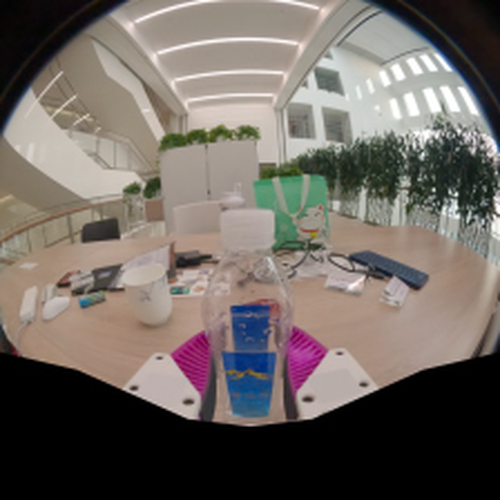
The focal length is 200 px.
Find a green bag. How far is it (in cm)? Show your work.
Location: (297, 204)
Edge pixels: (289, 178), (294, 240)
Size in pixels = √((294 - 289)² + (240 - 178)²) = 62 px
Physical size ≈ 21.7 cm
Distance = focal length · physical size / size in pixels = 200 · 21.7 / 62 = 70.0 cm
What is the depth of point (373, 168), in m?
2.437
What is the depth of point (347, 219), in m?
3.364
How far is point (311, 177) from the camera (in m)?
0.613
